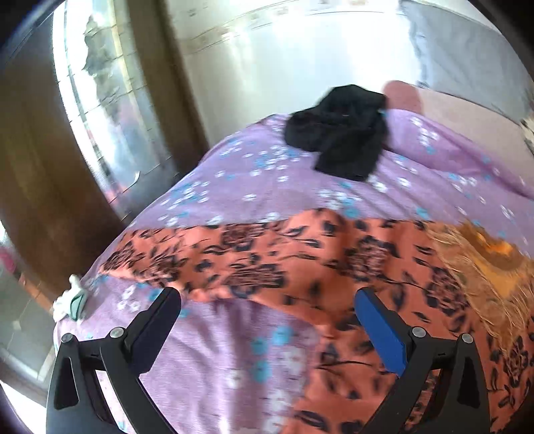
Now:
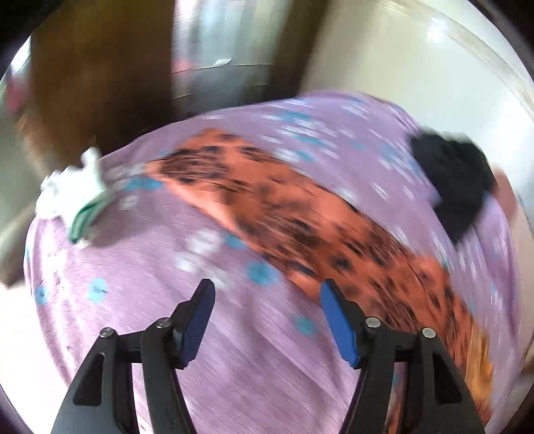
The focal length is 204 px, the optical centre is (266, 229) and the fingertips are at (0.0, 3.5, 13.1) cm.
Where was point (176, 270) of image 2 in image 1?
[118, 311]
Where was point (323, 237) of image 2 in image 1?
[186, 256]
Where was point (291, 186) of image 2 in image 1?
[168, 239]
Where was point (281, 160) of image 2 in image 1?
[165, 227]
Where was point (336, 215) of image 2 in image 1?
[196, 238]
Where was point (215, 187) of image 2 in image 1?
[128, 263]
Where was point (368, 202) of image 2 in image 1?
[234, 213]
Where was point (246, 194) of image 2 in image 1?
[144, 258]
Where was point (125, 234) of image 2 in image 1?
[97, 307]
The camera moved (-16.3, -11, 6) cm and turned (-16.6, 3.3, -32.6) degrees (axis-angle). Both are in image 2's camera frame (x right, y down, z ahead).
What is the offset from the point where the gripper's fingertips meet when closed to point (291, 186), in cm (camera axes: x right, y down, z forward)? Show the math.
Match in image 1: (168, 239)
Lens distortion: too large to triangulate
Estimated depth ≈ 21.5 cm
Right of the camera ≈ 2.8 cm
Down from the camera ≈ -4.6 cm
From the fingertips = (right, down, depth) − fingertips = (2.8, -4.6, 21.5) − (0.0, 3.5, 13.1) = (2.8, -8.1, 8.4) cm
Between the fingers? no
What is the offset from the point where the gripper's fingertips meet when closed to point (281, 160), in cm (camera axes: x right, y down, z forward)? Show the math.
Match in image 1: (165, 227)
Lens distortion: too large to triangulate
Estimated depth ≈ 24.5 cm
Right of the camera ≈ 1.9 cm
Down from the camera ≈ -8.6 cm
From the fingertips = (right, down, depth) − fingertips = (1.9, -8.6, 24.5) − (0.0, 3.5, 13.1) = (1.9, -12.1, 11.4) cm
Between the fingers? no
